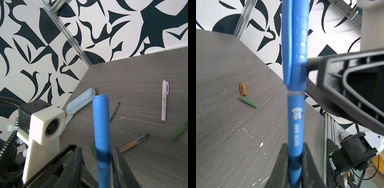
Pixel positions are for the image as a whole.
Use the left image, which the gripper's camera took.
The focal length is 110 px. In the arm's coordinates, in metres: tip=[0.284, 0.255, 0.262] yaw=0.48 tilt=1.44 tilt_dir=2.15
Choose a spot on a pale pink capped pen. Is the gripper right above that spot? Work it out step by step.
Pale pink capped pen: at (164, 100)
Where the gripper would land: (99, 152)
Offset right in the picture ~ 0.081 m
Offset up in the picture ~ 0.218 m
Picture right, in the arm's axes = (cos(yaw), sin(yaw)) = (cos(0.48), sin(0.48)) = (0.887, 0.462)
Picture up, in the arm's axes = (-sin(yaw), cos(yaw)) = (-0.462, 0.887)
Move = offset right * picture right + offset up * picture up = 0.081 * (0.887, 0.462) + 0.218 * (-0.462, 0.887) = (-0.029, 0.231) m
Target = tip + move = (0.284, 0.255) + (-0.029, 0.231) = (0.255, 0.486) m
Length of the move = sqrt((-0.029)**2 + 0.231**2) = 0.233 m
Lined up (within 0.02 m)? 0.233 >= 0.02, so no
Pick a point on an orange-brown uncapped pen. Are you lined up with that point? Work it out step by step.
Orange-brown uncapped pen: at (134, 142)
Where the gripper would land: (99, 152)
Offset right in the picture ~ -0.042 m (measured parallel to the ground, though from here the point appears right of the landing spot)
Offset up in the picture ~ 0.131 m
Picture right, in the arm's axes = (cos(yaw), sin(yaw)) = (cos(0.48), sin(0.48)) = (0.887, 0.462)
Picture up, in the arm's axes = (-sin(yaw), cos(yaw)) = (-0.462, 0.887)
Move = offset right * picture right + offset up * picture up = -0.042 * (0.887, 0.462) + 0.131 * (-0.462, 0.887) = (-0.098, 0.097) m
Target = tip + move = (0.284, 0.255) + (-0.098, 0.097) = (0.186, 0.352) m
Length of the move = sqrt((-0.098)**2 + 0.097**2) = 0.138 m
Lined up (within 0.02 m)? 0.138 >= 0.02, so no
